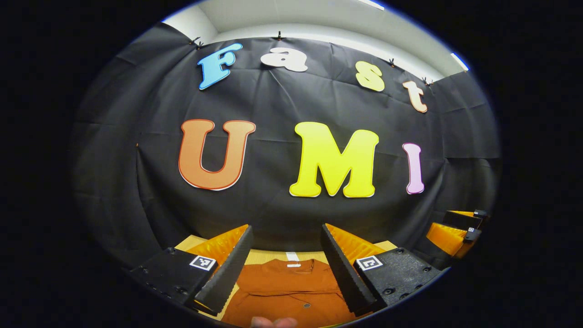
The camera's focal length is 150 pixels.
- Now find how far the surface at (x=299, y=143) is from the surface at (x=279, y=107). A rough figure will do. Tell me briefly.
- About 198 mm.
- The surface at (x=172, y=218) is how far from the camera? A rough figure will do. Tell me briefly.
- Maybe 514 mm.
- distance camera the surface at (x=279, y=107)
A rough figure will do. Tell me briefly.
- Somewhere near 561 mm.
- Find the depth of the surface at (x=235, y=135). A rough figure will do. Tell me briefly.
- It's about 541 mm away.
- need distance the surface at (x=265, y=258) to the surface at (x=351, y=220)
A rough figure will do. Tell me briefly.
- Straight line: 419 mm.
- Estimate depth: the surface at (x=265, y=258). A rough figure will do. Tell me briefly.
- I'd say 499 mm.
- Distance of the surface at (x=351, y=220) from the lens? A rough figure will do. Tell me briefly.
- I'd say 566 mm.
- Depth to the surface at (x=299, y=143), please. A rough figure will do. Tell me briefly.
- Maybe 556 mm.
